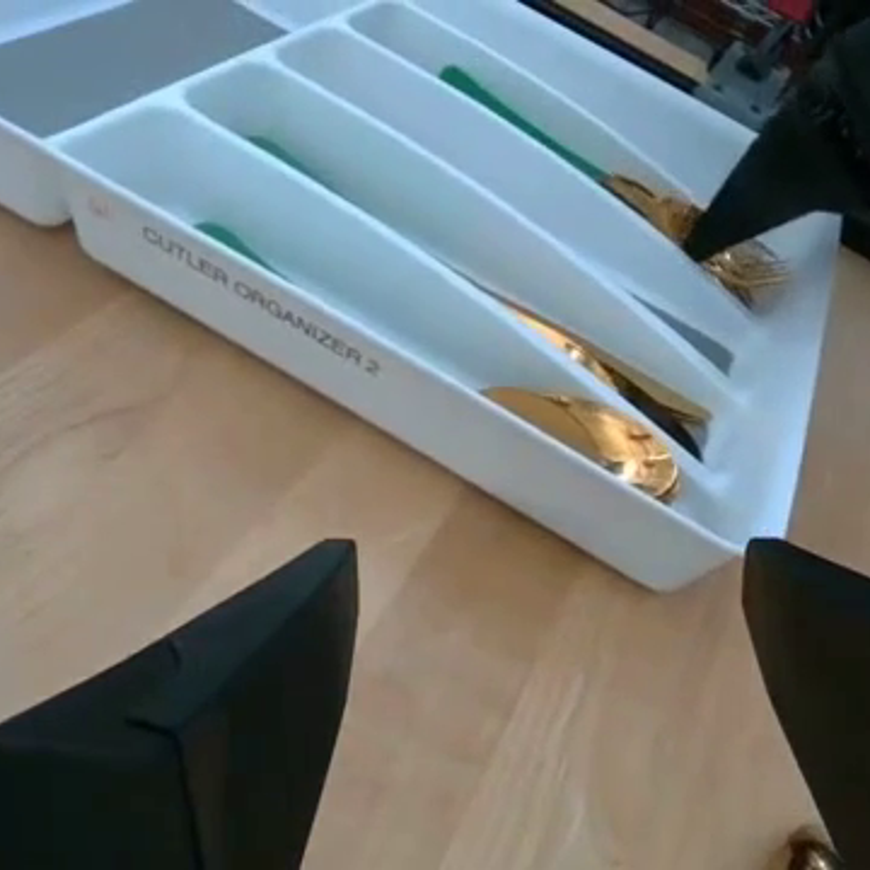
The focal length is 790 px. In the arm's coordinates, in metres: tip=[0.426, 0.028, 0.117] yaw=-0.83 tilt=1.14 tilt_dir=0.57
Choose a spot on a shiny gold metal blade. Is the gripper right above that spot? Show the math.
Shiny gold metal blade: pixel (588, 426)
Spot straight below the gripper: (362, 837)
Error right in the picture ≈ 0.055 m
Error up in the picture ≈ 0.124 m
Picture right, in the arm's axes = (cos(yaw), sin(yaw)) = (cos(-0.83), sin(-0.83)) = (0.675, -0.738)
Picture up, in the arm's axes = (-sin(yaw), cos(yaw)) = (0.738, 0.675)
Move = error right × picture right + error up × picture up = 0.055 × (0.675, -0.738) + 0.124 × (0.738, 0.675) = (0.129, 0.043) m
Target = tip + move = (0.426, 0.028) + (0.129, 0.043) = (0.555, 0.071) m
Distance to move = √(0.129² + 0.043²) = 0.136 m
Lined up (within 0.02 m)? 0.136 ≥ 0.02, so no
